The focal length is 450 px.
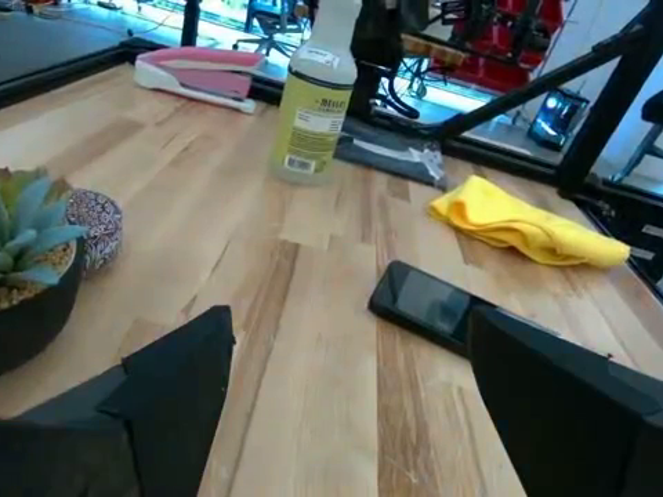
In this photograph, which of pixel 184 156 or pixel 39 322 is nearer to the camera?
pixel 39 322

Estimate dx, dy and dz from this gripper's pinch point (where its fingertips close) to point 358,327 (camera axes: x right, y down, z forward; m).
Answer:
(0.015, 0.043, 0.248)

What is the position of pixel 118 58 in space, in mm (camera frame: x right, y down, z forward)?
(-338, -300, 691)

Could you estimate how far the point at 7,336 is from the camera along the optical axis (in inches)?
7.72

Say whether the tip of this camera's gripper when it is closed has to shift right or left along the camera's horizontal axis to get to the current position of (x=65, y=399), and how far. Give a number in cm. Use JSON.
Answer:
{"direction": "left", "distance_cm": 4.3}

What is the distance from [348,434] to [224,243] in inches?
7.57

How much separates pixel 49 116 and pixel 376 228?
382 millimetres

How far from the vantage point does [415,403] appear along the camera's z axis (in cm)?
31.1

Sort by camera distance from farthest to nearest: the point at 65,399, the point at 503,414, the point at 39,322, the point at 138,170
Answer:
the point at 138,170, the point at 39,322, the point at 503,414, the point at 65,399

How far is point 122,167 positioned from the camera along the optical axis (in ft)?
1.431

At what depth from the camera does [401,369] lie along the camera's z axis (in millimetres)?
335

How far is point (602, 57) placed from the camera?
0.637 meters

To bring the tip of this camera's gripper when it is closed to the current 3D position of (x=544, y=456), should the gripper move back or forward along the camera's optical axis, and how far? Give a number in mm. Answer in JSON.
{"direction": "back", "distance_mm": 32}

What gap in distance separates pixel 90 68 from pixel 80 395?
2.279 ft

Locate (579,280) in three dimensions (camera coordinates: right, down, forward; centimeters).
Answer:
(28.8, 3.8, 52.9)

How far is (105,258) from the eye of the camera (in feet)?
0.958

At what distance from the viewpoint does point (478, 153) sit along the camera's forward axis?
0.758 m

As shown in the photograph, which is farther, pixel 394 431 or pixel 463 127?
pixel 463 127

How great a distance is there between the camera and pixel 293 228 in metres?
0.437

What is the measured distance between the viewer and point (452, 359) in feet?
1.177

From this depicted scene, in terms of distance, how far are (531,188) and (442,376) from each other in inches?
19.95

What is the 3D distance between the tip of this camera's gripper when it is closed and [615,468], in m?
0.059

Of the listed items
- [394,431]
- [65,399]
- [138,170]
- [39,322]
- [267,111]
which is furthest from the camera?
[267,111]

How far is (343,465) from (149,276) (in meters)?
0.190

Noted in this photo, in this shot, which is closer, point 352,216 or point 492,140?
point 352,216

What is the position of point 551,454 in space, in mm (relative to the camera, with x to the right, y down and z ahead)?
(37, 35, 76)
